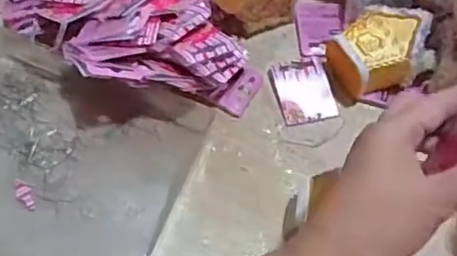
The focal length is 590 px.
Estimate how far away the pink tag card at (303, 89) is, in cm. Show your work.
Endpoints: (291, 62), (313, 123)
Physical size: about 5.7 cm
Size in the image = sqrt((313 - 291)^2 + (123 - 62)^2) = 65 px
Depth = focal length * physical size / size in the image = 590 * 5.7 / 65 = 51.7 cm
